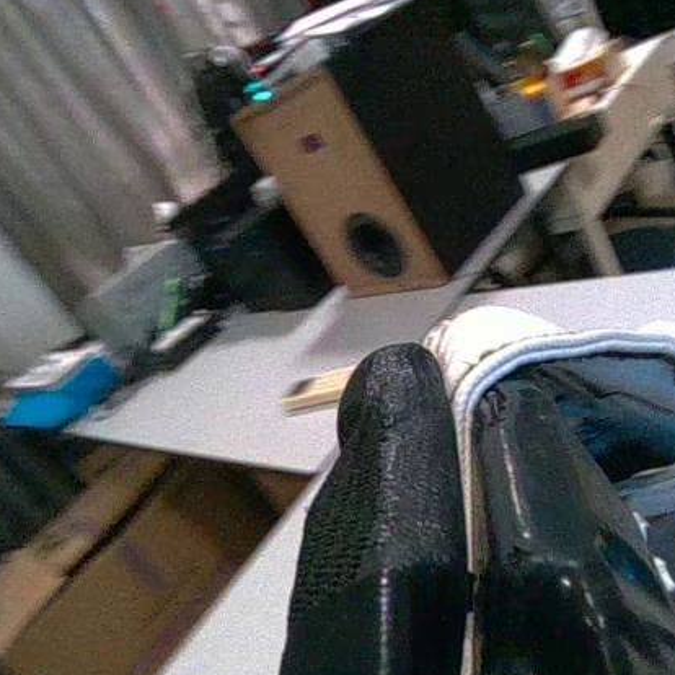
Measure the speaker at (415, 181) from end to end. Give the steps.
True size ≈ 31.2 cm
Edges: (331, 54), (465, 256)
Size in pixels = √((465 − 331)² + (256 − 54)²) = 242 px
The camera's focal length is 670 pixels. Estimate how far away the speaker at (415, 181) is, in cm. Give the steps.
Distance from the camera = focal length × true size ÷ size in pixels = 670 × 31.2 ÷ 242 = 86.4 cm
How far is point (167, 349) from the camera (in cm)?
119.0
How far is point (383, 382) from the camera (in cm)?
8.0
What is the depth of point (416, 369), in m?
0.082
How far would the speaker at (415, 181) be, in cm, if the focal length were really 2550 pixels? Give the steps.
Distance from the camera = focal length × true size ÷ size in pixels = 2550 × 31.2 ÷ 242 = 328.8 cm
